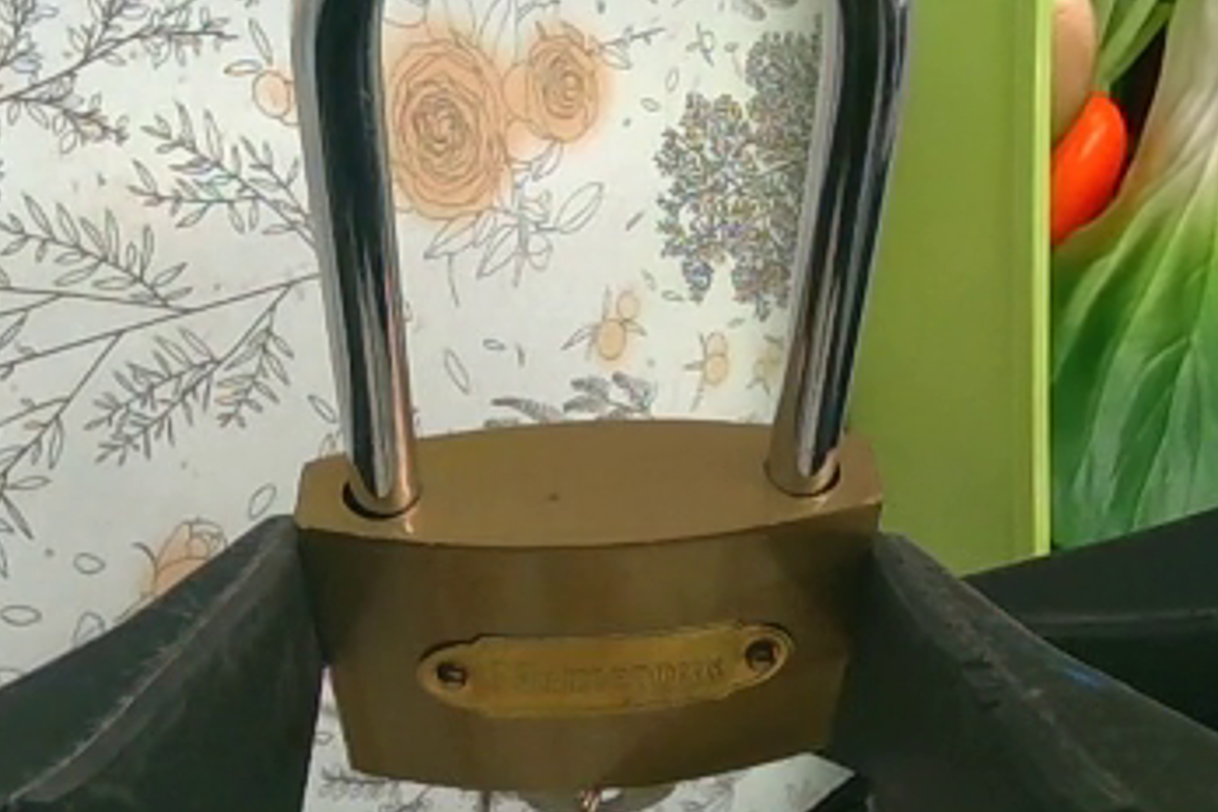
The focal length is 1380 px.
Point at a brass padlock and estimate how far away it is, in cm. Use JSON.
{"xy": [586, 603], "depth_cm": 12.9}
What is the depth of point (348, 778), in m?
0.31
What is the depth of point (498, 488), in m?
0.13
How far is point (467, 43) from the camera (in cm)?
32.2
